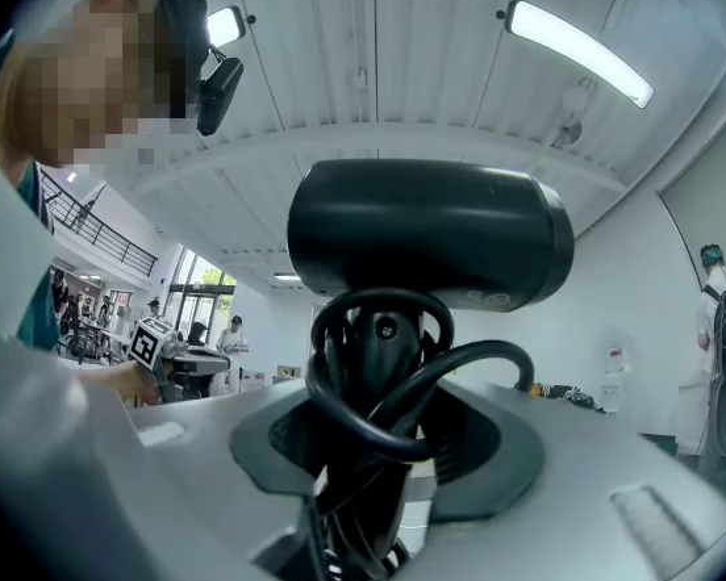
Q: Which is nearer to us in this shot, the spot at pixel (309, 125) or the spot at pixel (474, 246)?
A: The spot at pixel (474, 246)
Q: Depth order question: does the spot at pixel (383, 146) come after the hair dryer located at (432, 235) going away from the camera?
A: Yes
Q: Between the spot at pixel (534, 354) and the spot at pixel (288, 305), which is nearer the lens?
A: The spot at pixel (534, 354)
Q: Figure out whether the spot at pixel (265, 184) or the spot at pixel (466, 134) is nearer the camera.
A: The spot at pixel (466, 134)
Q: How distant is the spot at pixel (288, 305) from the hair dryer located at (432, 235)? Measure in centimeters.
A: 554 centimeters
Q: Checking: how far is the spot at pixel (534, 354) from the spot at pixel (309, 125)? Measure in centimeters.
A: 465 centimeters
